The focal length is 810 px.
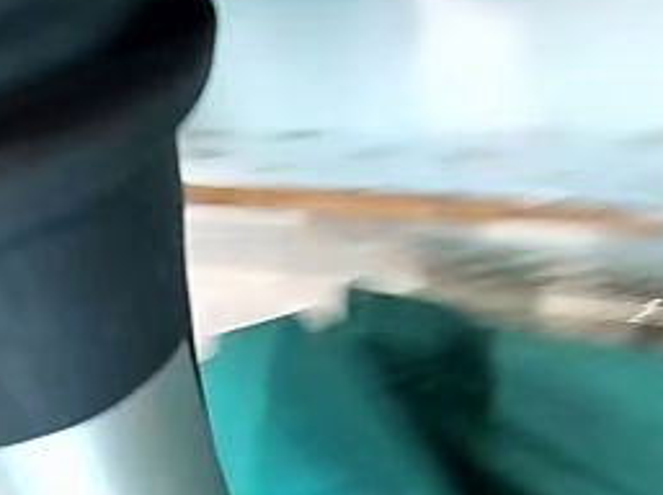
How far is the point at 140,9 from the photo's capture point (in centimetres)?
5.8

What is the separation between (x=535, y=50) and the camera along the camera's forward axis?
0.320 feet

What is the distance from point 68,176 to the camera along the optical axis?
0.052 metres

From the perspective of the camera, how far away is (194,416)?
0.231 feet

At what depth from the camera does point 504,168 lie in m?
0.120

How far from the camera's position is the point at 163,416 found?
0.216ft

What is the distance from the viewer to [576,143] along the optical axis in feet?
0.347

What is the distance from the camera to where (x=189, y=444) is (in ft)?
0.229

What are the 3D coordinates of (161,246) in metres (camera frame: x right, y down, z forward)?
(-0.013, 0.000, 0.063)

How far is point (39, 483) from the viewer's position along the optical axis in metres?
0.061
